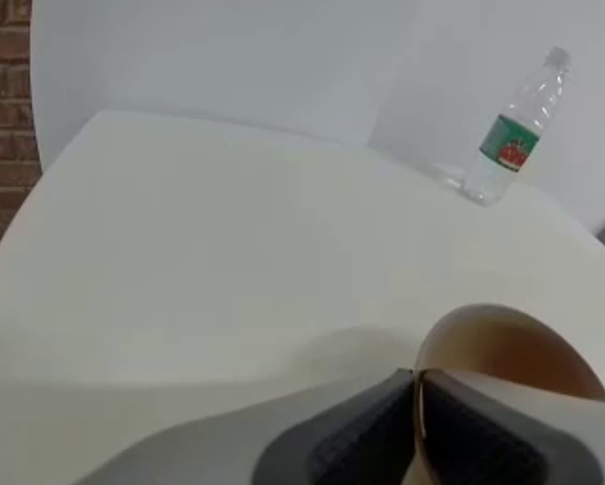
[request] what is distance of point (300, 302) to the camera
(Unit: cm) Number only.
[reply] 18
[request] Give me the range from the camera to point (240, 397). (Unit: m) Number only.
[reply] 0.13
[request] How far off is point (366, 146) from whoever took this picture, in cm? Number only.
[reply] 38
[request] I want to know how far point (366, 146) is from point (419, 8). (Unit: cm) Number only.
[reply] 19
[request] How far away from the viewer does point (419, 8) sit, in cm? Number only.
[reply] 25
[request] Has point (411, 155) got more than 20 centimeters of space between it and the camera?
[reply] yes
